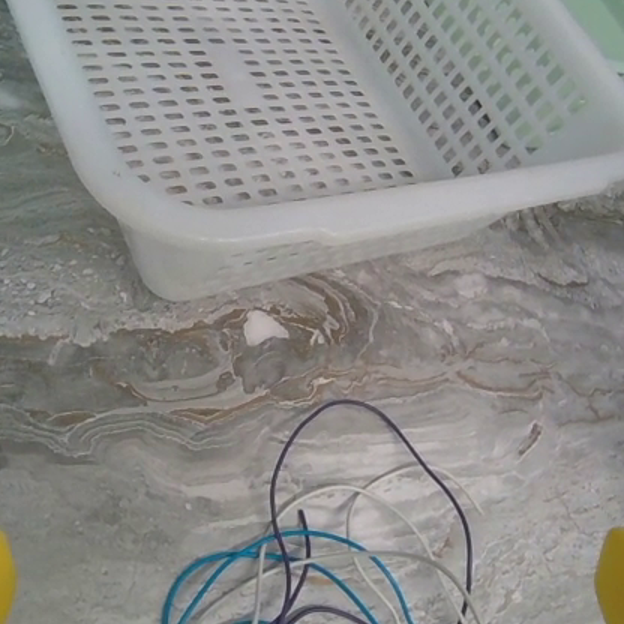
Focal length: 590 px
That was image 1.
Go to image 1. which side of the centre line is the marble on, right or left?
Left.
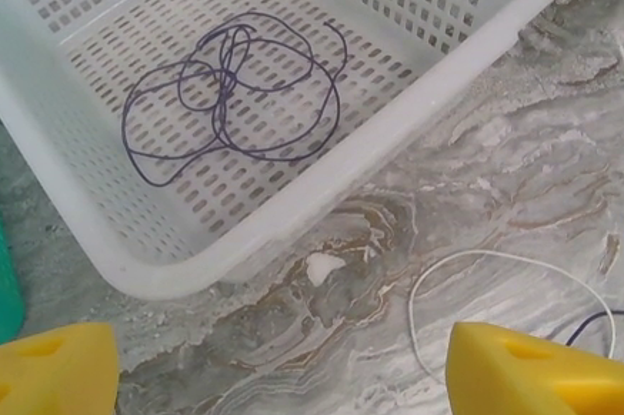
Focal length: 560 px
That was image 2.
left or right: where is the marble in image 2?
Right.
